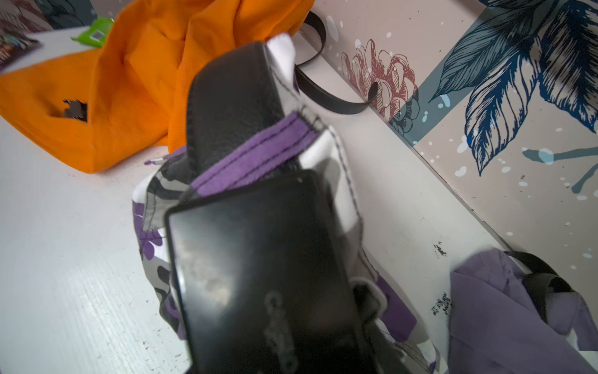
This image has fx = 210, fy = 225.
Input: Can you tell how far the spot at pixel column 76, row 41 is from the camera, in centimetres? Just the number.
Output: 41.2
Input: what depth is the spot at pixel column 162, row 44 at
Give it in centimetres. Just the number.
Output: 35.2
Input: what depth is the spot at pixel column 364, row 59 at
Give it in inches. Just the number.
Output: 21.7
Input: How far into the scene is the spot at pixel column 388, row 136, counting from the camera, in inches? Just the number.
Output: 20.4
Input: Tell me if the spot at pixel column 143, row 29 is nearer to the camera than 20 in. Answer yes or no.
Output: Yes.
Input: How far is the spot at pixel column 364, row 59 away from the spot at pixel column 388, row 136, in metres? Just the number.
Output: 0.205
